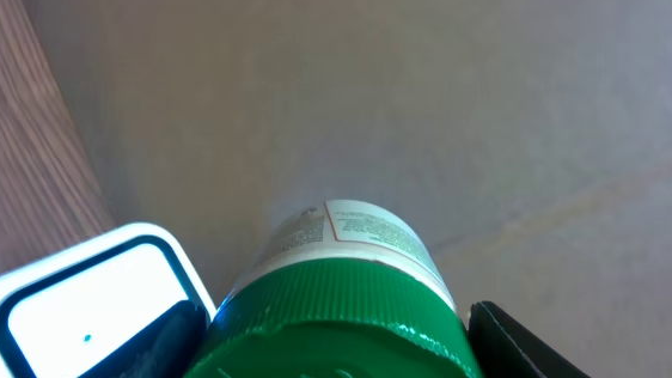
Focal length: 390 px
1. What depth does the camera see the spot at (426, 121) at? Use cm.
approx. 24 centimetres
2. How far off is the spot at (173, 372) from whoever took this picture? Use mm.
approx. 79 millimetres
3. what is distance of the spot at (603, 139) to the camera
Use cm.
approx. 20 centimetres
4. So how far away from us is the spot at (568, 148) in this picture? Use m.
approx. 0.21 metres
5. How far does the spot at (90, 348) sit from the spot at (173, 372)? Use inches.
approx. 5 inches
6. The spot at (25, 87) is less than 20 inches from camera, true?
yes
